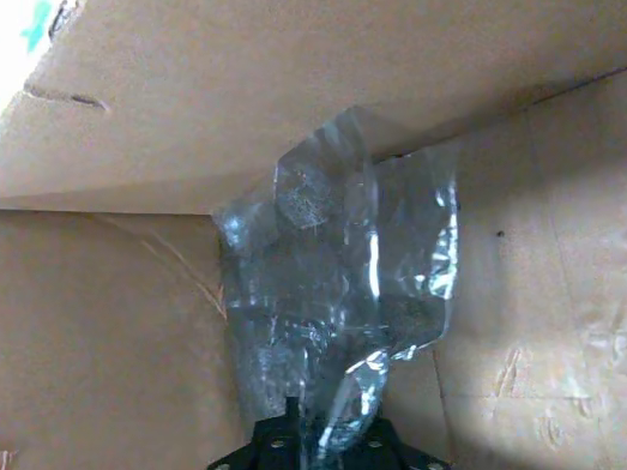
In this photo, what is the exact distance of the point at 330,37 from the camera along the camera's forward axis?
121 mm

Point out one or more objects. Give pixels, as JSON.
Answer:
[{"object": "crinkly antistatic bag", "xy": [329, 306]}]

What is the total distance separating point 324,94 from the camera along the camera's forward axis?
0.152 meters

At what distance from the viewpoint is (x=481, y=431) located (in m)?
0.201

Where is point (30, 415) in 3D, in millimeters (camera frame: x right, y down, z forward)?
(-122, 78, 197)

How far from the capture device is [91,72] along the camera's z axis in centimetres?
11.9

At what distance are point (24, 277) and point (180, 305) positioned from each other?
0.267ft

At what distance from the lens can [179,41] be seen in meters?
0.112

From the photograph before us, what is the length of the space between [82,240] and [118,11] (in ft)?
0.510

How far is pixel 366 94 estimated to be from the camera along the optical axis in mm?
157

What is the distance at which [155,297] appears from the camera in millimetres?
251

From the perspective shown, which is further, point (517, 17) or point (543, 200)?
point (543, 200)

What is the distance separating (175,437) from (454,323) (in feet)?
0.511

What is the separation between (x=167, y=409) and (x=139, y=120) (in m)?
0.162

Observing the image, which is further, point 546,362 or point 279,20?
point 546,362

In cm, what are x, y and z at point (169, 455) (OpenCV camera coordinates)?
(-7.5, 11.5, 24.1)

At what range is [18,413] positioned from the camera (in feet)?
0.635

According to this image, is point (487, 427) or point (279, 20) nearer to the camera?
point (279, 20)
